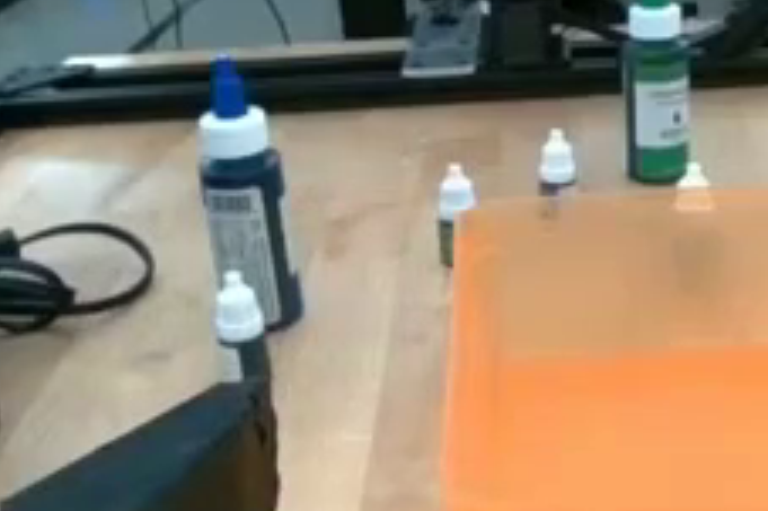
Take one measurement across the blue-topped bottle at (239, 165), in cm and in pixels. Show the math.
Actual size ≈ 11.5 cm
Opposite edges: (223, 58), (264, 319)
Size in the image = √((264 - 223)² + (319 - 58)²) = 264 px
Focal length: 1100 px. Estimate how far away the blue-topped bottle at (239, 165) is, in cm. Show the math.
Depth = focal length × actual size / size in the image = 1100 × 11.5 / 264 = 47.9 cm
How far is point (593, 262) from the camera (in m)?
0.43
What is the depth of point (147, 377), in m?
0.44
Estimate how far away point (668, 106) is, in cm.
55.1
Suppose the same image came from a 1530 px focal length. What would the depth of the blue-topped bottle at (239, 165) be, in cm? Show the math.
Depth = focal length × actual size / size in the image = 1530 × 11.5 / 264 = 66.6 cm
